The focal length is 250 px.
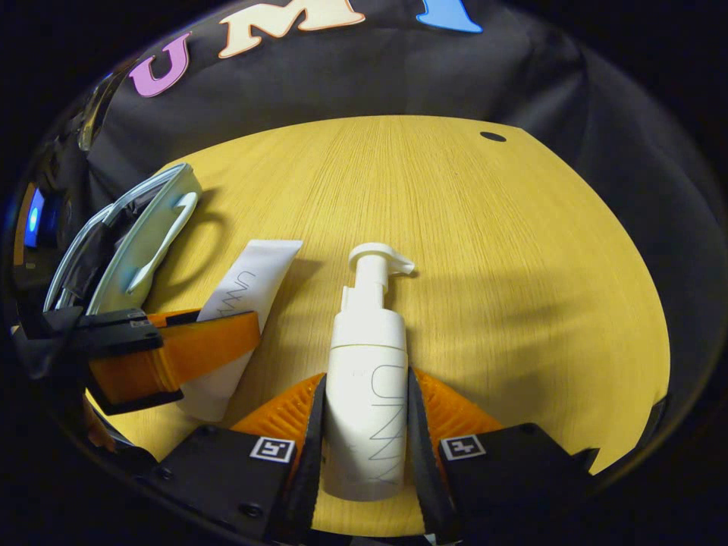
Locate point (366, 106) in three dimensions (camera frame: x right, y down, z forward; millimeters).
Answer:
(5, -521, 525)

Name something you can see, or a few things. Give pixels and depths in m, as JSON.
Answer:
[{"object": "smooth cylindrical bottle", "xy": [368, 379], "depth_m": 0.115}]

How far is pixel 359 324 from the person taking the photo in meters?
0.135

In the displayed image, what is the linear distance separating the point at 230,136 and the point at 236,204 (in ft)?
1.756

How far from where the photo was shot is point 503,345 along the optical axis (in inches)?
6.37

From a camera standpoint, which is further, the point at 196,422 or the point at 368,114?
the point at 368,114

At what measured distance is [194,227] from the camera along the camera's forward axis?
301mm

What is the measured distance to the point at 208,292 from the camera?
0.730 feet

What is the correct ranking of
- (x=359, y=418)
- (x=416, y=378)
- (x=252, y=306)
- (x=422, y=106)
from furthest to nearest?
(x=422, y=106) → (x=252, y=306) → (x=416, y=378) → (x=359, y=418)

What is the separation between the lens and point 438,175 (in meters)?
0.312

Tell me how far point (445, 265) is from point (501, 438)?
0.582 feet

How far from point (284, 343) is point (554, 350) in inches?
8.87

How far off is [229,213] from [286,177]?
0.110m

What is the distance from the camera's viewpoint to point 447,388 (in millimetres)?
117

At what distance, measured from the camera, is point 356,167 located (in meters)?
0.340

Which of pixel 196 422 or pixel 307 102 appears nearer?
pixel 196 422

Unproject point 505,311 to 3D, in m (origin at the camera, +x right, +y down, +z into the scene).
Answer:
(0.119, 0.036, 0.179)

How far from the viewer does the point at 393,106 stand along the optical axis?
0.521 metres
